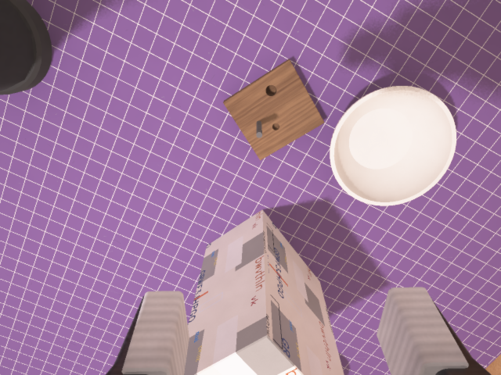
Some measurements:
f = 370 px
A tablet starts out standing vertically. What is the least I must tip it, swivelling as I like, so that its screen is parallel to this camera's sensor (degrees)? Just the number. 67
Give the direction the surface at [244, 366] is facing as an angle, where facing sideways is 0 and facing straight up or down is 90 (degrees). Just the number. 90
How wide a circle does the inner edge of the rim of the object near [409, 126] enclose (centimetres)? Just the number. 10.3
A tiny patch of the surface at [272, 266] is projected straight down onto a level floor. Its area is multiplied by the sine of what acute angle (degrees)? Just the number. 0
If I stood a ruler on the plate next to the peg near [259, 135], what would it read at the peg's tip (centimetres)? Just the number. 4.4
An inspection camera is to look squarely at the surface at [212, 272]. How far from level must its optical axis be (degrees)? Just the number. 0
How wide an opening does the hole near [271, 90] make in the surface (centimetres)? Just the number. 1.0
